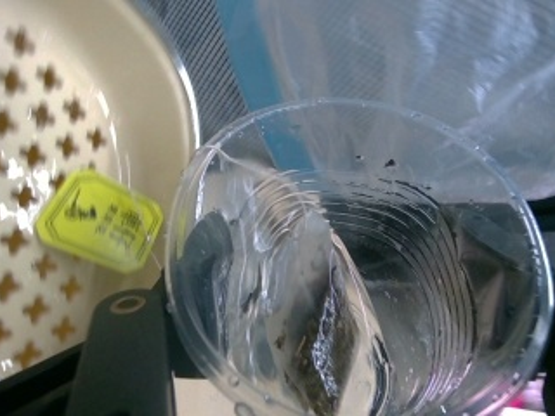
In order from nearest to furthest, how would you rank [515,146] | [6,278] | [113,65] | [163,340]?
[163,340] < [6,278] < [113,65] < [515,146]

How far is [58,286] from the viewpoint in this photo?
120 mm

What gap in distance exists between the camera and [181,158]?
0.452ft

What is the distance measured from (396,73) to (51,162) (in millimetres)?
130

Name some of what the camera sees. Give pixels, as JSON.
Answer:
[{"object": "wet tea bag", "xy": [321, 338]}, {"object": "clear plastic cup", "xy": [359, 260]}]

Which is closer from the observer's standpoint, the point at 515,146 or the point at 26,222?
the point at 26,222

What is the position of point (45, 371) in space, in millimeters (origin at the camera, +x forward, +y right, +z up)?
(69, -40, -29)

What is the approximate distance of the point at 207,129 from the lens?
26.5 cm

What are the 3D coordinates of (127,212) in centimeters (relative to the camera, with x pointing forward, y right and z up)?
(14.0, -5.4, -0.2)

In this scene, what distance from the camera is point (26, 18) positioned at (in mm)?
112

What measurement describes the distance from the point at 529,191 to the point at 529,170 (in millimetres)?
21

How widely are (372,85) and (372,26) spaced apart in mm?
25

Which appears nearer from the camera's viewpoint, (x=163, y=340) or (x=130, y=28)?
(x=163, y=340)

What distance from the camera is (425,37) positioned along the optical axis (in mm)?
141

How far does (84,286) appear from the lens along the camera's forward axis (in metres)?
0.13

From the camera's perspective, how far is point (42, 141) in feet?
0.39

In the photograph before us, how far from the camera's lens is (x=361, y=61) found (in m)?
0.16

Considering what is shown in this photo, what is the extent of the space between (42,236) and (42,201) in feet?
0.03
